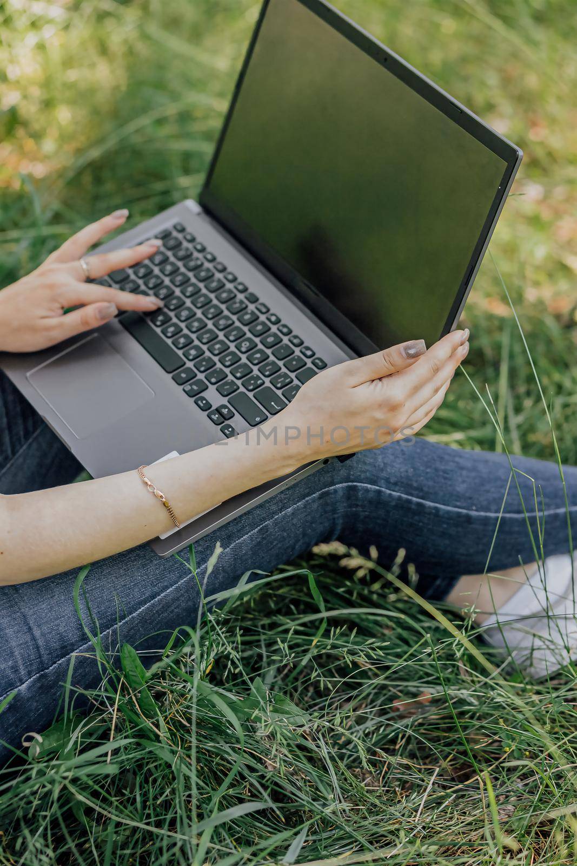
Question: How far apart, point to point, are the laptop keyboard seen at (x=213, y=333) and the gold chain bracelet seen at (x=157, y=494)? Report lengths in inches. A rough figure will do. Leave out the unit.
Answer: 7

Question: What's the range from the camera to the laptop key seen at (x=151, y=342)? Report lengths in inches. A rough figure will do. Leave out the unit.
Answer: 34

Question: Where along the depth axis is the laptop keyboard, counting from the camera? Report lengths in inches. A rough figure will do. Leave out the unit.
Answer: 34

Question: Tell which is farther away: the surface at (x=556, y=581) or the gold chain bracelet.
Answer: surface at (x=556, y=581)

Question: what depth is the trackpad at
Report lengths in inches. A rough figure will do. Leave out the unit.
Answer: 34

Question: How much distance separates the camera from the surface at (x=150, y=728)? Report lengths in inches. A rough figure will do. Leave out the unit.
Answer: 30

